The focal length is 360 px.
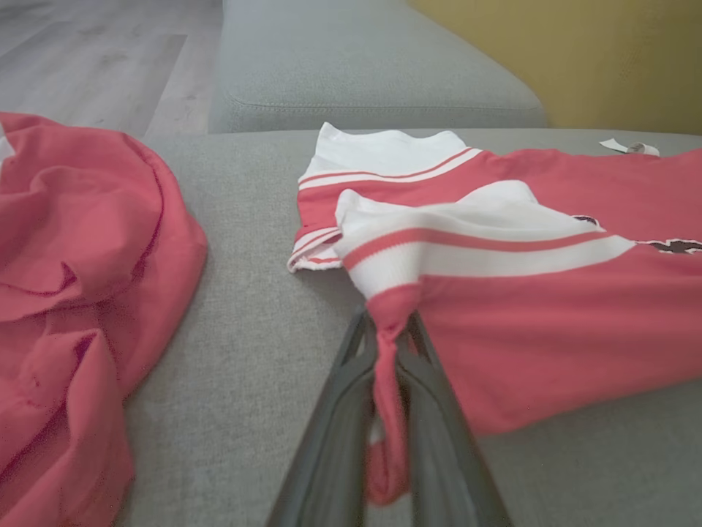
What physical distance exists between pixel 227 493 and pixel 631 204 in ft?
1.060

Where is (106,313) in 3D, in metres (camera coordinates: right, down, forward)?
(-0.107, 0.022, 0.164)

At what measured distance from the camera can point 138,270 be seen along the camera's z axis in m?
0.181

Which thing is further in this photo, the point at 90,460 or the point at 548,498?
the point at 548,498

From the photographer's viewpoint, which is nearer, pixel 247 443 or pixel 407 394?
pixel 407 394

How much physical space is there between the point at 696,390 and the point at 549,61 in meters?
0.674

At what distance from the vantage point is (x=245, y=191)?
10.51 inches

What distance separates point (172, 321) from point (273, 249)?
70 mm

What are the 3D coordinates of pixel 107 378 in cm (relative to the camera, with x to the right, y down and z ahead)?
(-8.0, 3.8, 12.2)

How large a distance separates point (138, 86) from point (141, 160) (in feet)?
4.782

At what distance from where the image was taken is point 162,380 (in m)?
0.160

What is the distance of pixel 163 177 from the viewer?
23.1cm

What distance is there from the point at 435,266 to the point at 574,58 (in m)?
0.686

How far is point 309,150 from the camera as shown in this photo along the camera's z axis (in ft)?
1.066

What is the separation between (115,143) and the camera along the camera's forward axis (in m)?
0.233

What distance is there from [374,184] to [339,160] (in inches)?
2.16

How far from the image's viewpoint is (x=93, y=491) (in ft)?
0.364

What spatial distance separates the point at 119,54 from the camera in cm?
165.4

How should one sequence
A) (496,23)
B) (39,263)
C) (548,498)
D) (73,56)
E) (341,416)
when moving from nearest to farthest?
(341,416) → (548,498) → (39,263) → (496,23) → (73,56)

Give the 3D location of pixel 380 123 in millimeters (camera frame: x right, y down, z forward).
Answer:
(45, -206, 533)

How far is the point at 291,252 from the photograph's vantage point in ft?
0.715

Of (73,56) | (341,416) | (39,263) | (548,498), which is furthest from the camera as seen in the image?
(73,56)

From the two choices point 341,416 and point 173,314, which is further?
point 173,314
